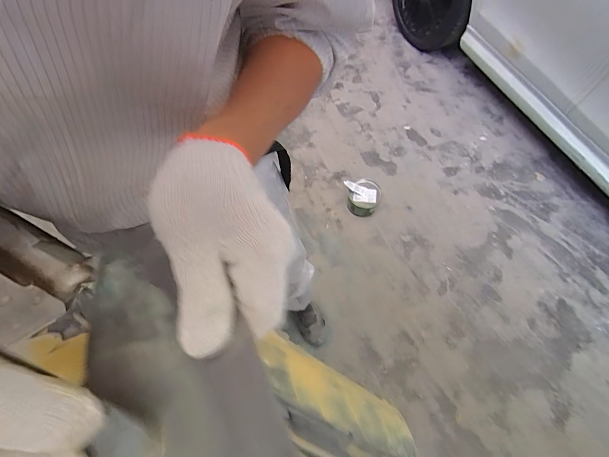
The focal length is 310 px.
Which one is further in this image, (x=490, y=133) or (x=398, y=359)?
(x=490, y=133)

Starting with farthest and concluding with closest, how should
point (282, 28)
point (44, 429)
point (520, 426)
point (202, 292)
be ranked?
point (520, 426)
point (282, 28)
point (202, 292)
point (44, 429)

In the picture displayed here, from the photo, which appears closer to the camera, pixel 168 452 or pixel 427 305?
pixel 168 452

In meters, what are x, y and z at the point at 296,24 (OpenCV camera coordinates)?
(-0.008, -0.183, 0.276)

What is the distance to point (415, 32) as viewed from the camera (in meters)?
1.72

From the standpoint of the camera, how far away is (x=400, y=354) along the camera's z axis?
119.4 cm

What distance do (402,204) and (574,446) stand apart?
1.06 meters

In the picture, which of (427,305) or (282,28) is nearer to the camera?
(282,28)

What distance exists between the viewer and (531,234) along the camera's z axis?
1.40m

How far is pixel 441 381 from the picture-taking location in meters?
1.15

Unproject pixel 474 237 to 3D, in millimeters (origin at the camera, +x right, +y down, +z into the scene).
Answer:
(750, 41, 1354)

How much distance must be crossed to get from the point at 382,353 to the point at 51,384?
1220mm

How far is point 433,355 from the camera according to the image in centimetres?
118.8

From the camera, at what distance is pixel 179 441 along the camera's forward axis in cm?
13.0

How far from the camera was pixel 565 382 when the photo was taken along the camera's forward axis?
1160mm

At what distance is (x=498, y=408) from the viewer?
1.11 m

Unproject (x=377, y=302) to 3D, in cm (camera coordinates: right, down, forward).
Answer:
(30.3, 30.8, 128.1)

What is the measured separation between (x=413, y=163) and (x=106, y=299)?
58.53 inches

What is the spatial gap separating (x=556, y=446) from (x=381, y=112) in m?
1.56

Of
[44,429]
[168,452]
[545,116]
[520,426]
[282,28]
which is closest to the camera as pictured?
[44,429]

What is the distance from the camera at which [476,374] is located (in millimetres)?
1153

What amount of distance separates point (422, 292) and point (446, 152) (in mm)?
730

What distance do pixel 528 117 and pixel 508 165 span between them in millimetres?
260
